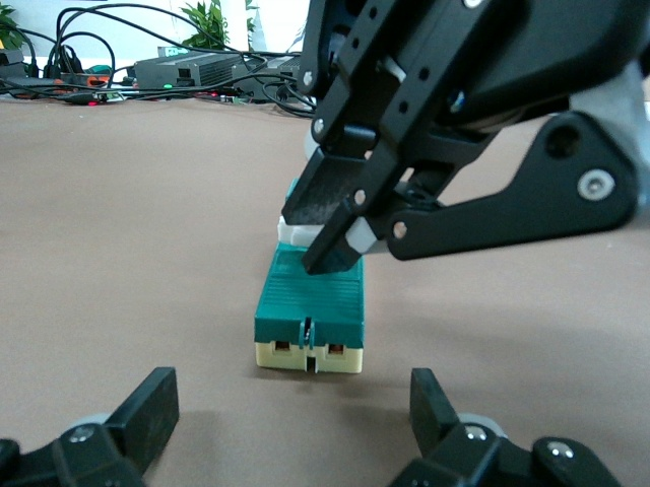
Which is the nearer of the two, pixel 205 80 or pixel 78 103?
pixel 78 103

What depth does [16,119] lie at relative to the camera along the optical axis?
541 mm

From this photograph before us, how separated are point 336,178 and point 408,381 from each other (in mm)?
89

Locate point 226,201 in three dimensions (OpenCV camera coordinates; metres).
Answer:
(-0.080, -0.037, 0.312)

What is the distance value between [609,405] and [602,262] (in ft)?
0.39

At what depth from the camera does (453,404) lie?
5.96 inches

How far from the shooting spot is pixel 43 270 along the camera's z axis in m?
0.23

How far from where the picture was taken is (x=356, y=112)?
0.464 ft

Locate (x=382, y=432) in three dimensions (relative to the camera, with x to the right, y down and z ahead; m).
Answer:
(0.020, 0.067, 0.141)

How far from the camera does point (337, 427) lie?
0.467ft

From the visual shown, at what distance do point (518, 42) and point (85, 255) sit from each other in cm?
25.0

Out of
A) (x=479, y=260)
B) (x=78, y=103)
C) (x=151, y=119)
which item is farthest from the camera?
(x=78, y=103)

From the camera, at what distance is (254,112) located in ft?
1.95

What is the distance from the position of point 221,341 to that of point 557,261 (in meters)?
0.20

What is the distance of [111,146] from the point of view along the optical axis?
434mm

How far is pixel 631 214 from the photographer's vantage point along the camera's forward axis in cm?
7.5

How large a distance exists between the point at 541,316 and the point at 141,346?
193 millimetres

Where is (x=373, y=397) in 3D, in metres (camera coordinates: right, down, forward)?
(0.018, 0.059, 0.154)

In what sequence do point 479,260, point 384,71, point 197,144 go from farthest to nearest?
point 197,144 → point 479,260 → point 384,71

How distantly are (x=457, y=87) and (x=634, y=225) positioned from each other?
5.1 centimetres

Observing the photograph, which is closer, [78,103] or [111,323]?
[111,323]

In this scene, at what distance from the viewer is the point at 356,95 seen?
13.5 cm

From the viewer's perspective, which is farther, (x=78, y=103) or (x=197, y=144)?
(x=78, y=103)
